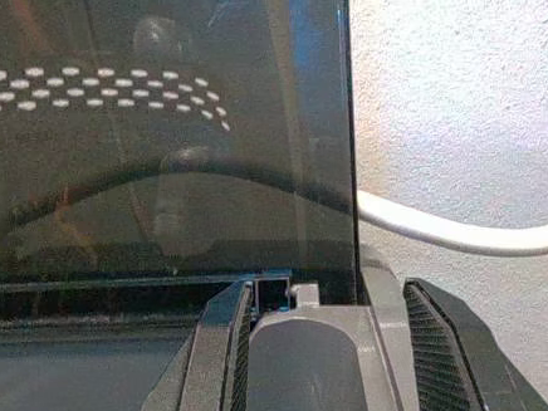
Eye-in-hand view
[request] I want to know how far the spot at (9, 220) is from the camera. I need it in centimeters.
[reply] 34.8 cm.
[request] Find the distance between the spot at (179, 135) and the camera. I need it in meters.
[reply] 0.322 m.
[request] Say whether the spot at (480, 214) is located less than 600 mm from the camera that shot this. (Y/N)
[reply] Y.
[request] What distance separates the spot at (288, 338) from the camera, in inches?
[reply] 11.5 in.
